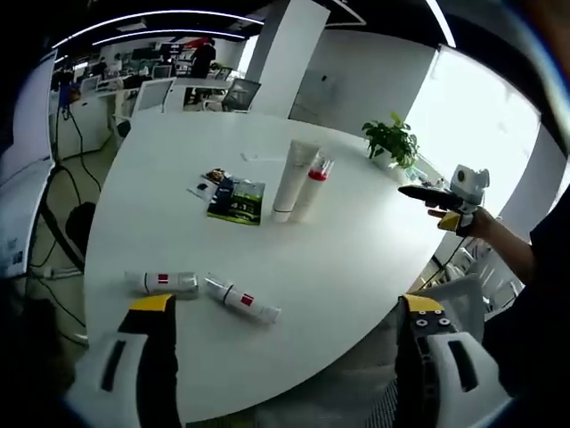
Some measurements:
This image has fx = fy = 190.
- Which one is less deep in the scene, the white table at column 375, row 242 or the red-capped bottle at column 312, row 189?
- The red-capped bottle.
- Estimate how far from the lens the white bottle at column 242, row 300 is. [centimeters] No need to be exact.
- 24 cm.
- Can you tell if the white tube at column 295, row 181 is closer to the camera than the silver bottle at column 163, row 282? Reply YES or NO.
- NO.
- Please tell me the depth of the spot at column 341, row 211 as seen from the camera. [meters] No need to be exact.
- 0.53 m.
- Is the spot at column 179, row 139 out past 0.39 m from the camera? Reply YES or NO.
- YES.
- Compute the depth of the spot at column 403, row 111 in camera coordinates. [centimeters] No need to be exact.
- 194 cm.
